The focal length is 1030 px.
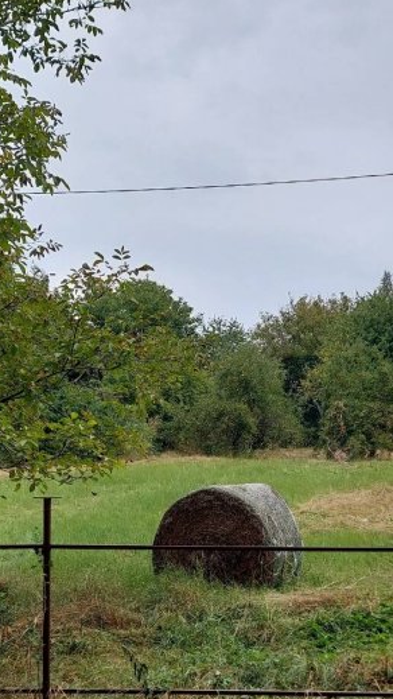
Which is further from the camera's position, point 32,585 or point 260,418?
point 260,418

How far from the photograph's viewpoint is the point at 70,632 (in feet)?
27.6

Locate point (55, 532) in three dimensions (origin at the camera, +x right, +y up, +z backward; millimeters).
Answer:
(-2093, -2717, -15092)

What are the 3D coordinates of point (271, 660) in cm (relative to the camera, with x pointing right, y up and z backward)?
(51, -210, -678)

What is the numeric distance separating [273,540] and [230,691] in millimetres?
6025

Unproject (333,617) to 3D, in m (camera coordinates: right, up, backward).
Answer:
(1.16, -2.26, -8.48)

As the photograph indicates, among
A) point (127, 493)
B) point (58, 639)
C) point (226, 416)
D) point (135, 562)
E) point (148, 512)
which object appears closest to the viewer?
point (58, 639)

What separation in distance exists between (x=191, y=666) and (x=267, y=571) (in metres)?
3.70

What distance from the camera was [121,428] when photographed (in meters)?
9.52

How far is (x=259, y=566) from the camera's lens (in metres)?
10.5

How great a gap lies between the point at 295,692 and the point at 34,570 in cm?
697

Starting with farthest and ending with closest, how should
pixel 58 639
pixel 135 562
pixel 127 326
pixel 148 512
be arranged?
1. pixel 148 512
2. pixel 135 562
3. pixel 127 326
4. pixel 58 639

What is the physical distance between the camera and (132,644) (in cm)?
799

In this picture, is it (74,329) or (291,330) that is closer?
(74,329)

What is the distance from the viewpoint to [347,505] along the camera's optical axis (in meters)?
18.1

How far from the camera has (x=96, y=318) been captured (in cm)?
1010

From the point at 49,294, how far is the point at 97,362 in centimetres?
76

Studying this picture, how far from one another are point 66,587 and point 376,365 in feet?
125

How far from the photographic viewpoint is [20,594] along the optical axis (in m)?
9.98

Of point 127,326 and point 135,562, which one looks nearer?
point 127,326

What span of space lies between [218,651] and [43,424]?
2485 millimetres

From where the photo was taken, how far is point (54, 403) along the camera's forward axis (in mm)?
9395

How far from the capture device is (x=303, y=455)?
131 ft
